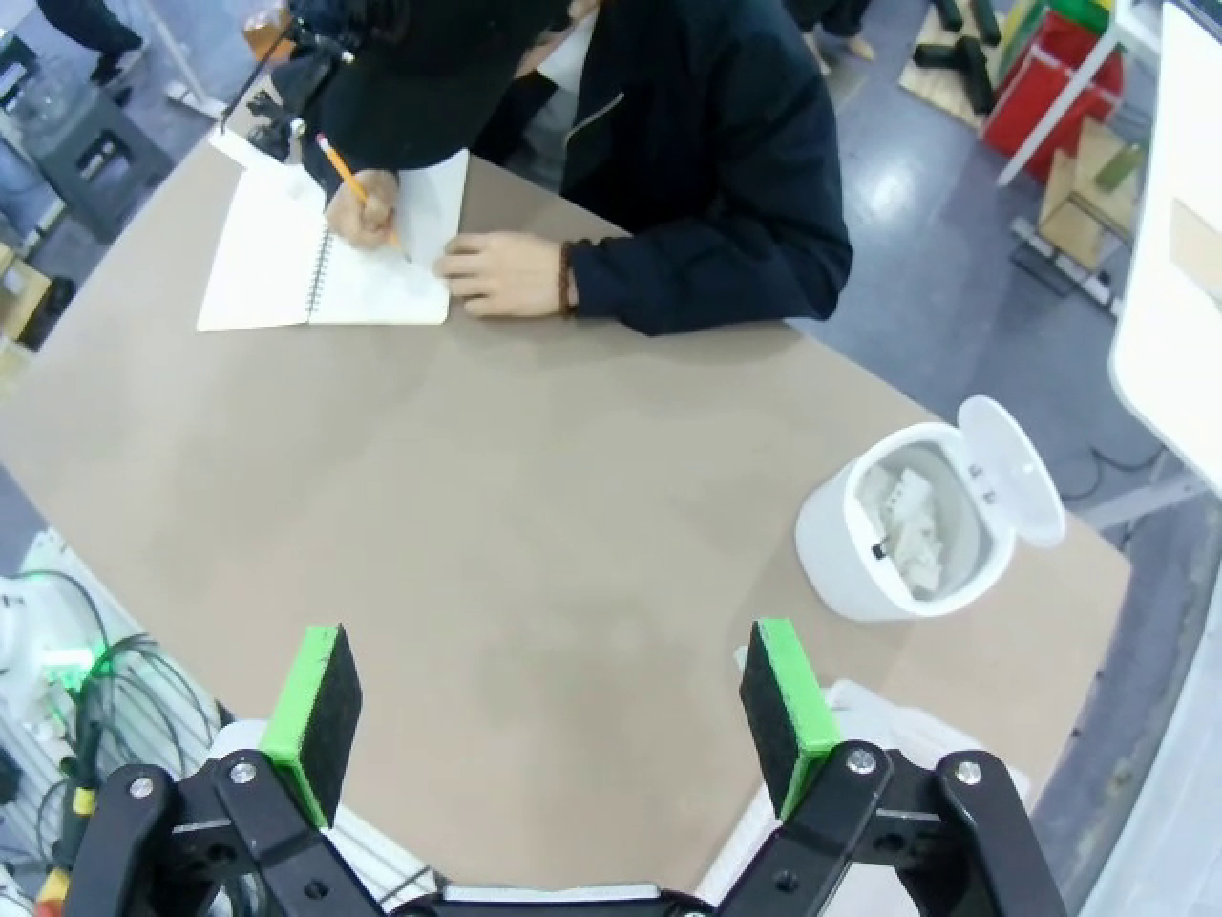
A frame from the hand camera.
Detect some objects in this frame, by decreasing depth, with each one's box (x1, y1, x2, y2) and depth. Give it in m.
- wooden block: [899, 0, 1001, 130]; 1.822 m
- gray plastic stool: [25, 86, 174, 243]; 1.707 m
- wooden block: [1037, 149, 1104, 273]; 1.528 m
- red plastic bin: [981, 11, 1125, 183]; 1.508 m
- wooden block: [1073, 118, 1140, 241]; 1.394 m
- white cloth: [506, 11, 598, 193]; 0.793 m
- spiral notebook: [197, 153, 468, 331]; 0.653 m
- white trash bin: [794, 395, 1067, 623]; 0.466 m

